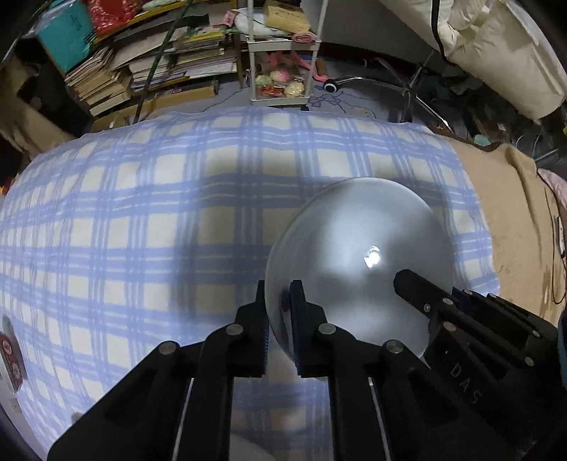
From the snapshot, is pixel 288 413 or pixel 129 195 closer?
pixel 288 413

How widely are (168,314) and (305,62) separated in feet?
3.298

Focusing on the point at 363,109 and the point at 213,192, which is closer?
the point at 213,192

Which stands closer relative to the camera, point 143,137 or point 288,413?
point 288,413

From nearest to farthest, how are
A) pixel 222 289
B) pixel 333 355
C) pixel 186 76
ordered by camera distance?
1. pixel 333 355
2. pixel 222 289
3. pixel 186 76

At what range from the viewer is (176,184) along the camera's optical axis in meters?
0.171

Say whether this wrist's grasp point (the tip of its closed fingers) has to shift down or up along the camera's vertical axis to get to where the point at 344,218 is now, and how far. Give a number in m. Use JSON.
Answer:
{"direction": "up", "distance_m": 0.042}

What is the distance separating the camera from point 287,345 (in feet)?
0.316

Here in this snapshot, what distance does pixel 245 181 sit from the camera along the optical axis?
173 mm

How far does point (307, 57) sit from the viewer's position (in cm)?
73.7

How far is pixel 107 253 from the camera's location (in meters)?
0.153

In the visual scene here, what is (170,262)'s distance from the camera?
15.3 centimetres

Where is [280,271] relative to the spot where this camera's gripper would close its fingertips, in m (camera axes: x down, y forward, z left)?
(-0.014, -0.018, 0.000)

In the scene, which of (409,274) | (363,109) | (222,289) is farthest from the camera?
(363,109)

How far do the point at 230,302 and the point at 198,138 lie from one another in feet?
0.486

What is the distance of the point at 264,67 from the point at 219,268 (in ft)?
2.560

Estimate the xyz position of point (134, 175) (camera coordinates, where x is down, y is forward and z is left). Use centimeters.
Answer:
(-5.4, 17.2, 14.1)

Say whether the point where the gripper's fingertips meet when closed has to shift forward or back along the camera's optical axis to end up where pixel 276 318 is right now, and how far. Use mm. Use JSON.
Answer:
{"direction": "back", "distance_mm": 31}

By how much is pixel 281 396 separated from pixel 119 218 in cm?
20.6

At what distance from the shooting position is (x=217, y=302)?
0.482 ft

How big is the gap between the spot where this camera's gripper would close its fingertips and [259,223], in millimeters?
55

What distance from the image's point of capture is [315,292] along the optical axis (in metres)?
0.138

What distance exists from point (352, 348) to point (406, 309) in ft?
0.284

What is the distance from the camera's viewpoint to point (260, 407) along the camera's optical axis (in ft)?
0.430

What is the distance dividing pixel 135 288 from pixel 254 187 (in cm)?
13.0

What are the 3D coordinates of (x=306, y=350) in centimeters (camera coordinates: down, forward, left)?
(4.3, 7.1, -0.9)

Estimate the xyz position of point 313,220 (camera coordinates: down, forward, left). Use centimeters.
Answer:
(-0.6, 12.6, -1.9)
